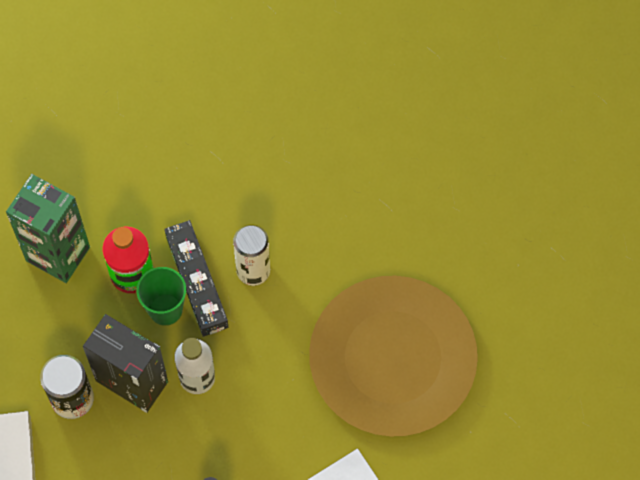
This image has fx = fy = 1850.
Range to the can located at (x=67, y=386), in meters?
Approximately 2.72 m.
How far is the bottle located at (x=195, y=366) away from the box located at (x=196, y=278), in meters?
I'd say 0.18 m.
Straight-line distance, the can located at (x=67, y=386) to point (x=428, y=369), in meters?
It comes to 0.56 m.
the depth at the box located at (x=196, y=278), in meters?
Looks like 2.87 m.
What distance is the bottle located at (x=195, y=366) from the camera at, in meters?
Estimated at 2.73 m.
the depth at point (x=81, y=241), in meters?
Approximately 2.87 m.
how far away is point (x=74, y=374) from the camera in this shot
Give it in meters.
About 2.72 m.
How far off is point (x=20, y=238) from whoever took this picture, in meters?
Around 2.81 m.
